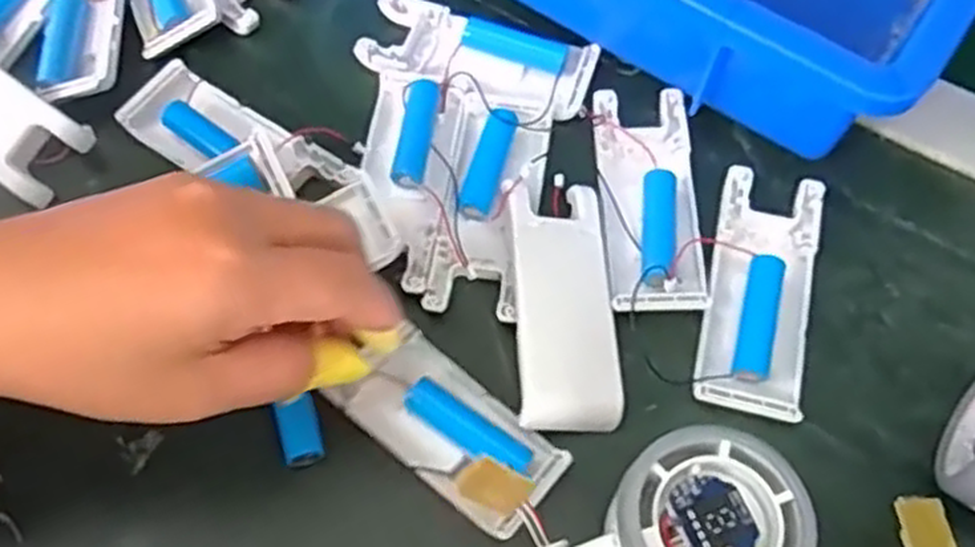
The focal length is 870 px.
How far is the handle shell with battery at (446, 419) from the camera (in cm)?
32.0
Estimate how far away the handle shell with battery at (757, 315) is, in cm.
34.6
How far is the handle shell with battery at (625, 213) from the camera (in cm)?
36.2
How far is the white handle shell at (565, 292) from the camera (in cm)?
33.8
